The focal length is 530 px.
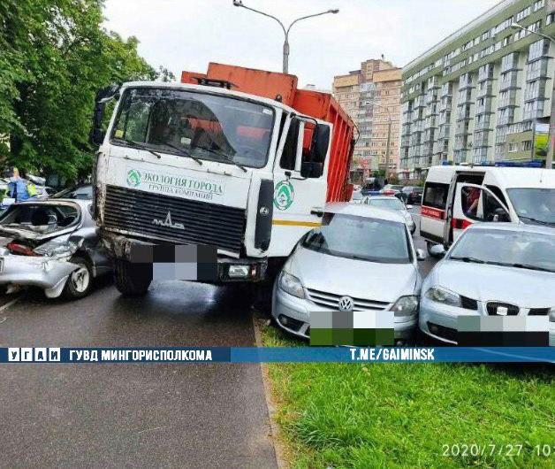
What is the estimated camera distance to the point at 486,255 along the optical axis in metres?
6.36

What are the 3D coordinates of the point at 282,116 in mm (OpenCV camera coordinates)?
(57, -1388, 6285)

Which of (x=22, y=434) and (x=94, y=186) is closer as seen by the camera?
(x=22, y=434)

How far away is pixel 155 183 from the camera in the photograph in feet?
19.7

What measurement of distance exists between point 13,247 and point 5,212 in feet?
5.69

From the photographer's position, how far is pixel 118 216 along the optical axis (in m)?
6.14

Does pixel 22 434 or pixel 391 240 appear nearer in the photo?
pixel 22 434

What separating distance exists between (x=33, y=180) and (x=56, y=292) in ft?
35.2

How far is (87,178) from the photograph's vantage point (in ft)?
69.0

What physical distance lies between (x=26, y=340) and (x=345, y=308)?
337 centimetres

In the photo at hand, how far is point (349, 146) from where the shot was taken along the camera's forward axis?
11883 millimetres

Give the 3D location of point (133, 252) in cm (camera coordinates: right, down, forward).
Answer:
(-163, 20, 603)

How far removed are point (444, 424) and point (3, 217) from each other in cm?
714

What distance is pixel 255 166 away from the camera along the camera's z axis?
6039mm

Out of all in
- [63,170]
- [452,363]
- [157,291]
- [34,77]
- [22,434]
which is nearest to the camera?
[22,434]

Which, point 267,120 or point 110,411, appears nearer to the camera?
point 110,411

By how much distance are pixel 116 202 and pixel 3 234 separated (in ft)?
7.96

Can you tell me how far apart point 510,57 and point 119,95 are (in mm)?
67590

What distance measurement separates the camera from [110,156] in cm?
616

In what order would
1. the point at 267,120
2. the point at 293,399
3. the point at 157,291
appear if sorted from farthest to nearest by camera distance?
the point at 157,291, the point at 267,120, the point at 293,399

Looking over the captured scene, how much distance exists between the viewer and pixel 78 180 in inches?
818

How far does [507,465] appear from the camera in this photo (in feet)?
11.3

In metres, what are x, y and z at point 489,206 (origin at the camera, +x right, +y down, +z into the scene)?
(4.07, -0.54, 10.27)
